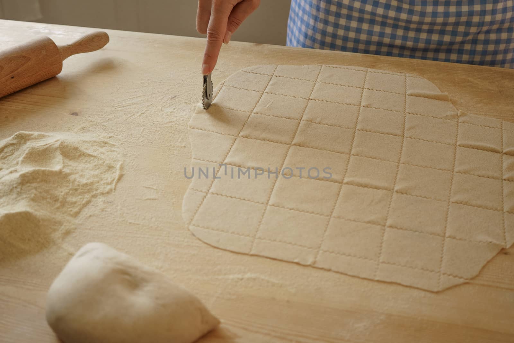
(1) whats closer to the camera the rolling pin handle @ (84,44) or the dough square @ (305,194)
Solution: The dough square.
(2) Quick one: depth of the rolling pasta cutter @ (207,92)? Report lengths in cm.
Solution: 73 cm.
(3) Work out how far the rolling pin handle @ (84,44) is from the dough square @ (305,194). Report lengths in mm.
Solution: 350 mm.
